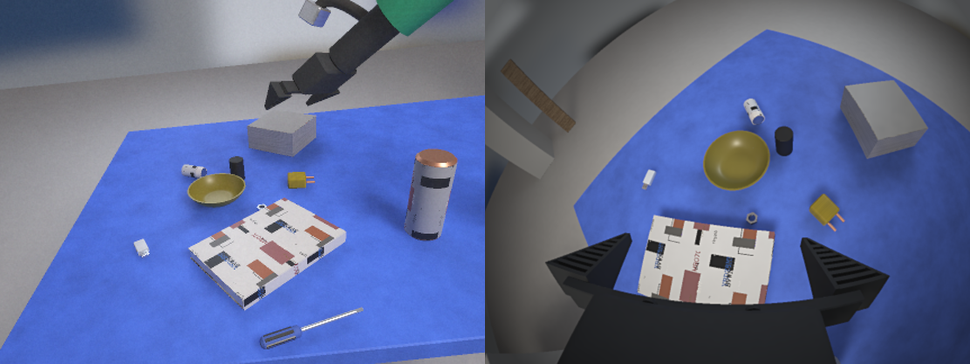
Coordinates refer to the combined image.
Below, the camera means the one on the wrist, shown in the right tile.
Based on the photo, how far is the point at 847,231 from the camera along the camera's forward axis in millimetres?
267

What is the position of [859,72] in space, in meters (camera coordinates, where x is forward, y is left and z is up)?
(0.376, -0.319, 0.261)

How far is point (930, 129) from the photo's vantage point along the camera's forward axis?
0.276 meters

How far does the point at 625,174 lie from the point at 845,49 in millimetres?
1937

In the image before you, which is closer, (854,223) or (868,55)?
(854,223)

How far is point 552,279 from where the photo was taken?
1.178 meters

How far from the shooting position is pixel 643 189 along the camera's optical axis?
385 mm

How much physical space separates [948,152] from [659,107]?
5.760 feet

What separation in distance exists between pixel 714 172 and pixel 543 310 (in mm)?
2152

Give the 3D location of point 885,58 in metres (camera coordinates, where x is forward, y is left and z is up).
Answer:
(1.213, -1.413, 1.080)

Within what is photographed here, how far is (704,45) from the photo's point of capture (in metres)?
1.841

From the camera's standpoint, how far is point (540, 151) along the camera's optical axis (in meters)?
1.615

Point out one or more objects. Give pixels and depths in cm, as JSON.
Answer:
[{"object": "book", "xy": [705, 263], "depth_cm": 28.5}, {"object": "cylinder", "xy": [783, 140], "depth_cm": 30.2}, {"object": "nut", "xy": [749, 215], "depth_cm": 31.0}, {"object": "battery", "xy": [754, 112], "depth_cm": 36.5}, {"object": "plug", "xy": [824, 210], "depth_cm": 26.8}, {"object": "bowl", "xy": [736, 160], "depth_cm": 35.9}]

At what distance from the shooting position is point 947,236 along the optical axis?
0.658 feet

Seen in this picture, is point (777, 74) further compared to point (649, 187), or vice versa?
point (777, 74)

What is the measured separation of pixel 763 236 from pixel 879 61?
1.923 meters

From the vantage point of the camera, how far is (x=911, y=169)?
0.266 meters

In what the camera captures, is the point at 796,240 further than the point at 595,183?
No
